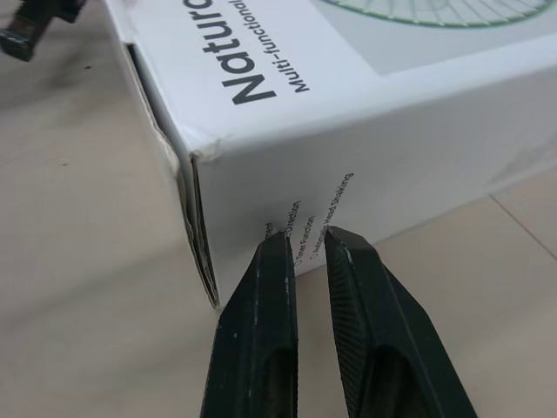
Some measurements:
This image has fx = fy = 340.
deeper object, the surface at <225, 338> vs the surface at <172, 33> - the surface at <172, 33>
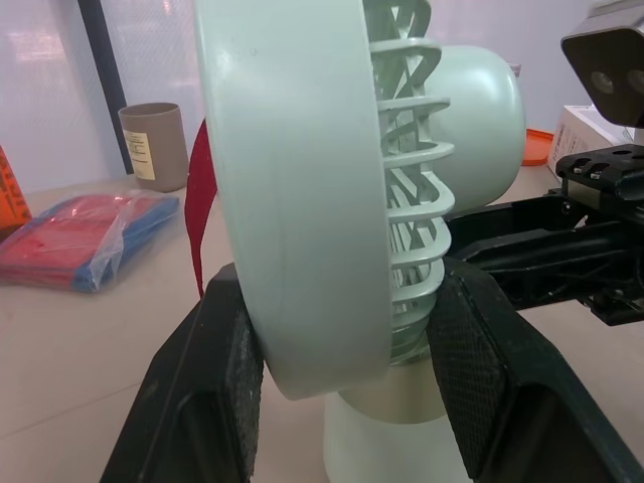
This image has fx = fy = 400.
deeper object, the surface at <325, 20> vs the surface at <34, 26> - the surface at <34, 26>
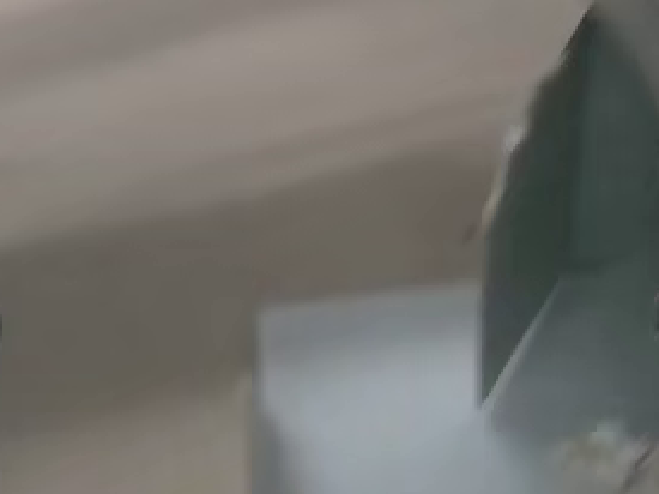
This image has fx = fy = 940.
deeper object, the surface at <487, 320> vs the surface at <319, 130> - the surface at <319, 130>
